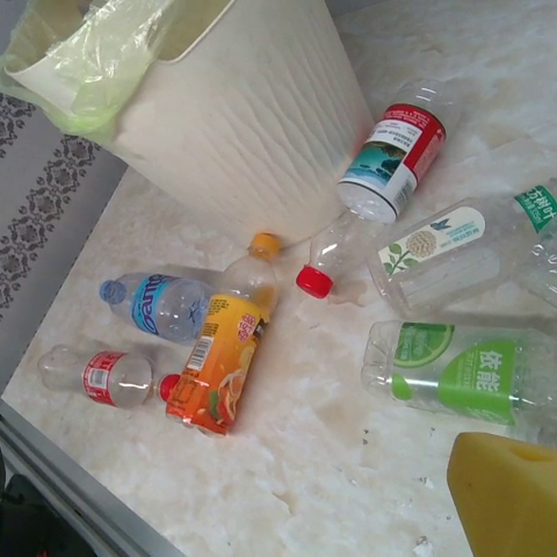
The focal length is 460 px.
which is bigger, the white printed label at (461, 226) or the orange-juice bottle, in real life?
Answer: orange-juice bottle
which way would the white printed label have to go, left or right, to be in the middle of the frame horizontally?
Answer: left
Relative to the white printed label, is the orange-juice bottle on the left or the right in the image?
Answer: left
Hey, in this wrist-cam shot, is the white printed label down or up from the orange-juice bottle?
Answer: up
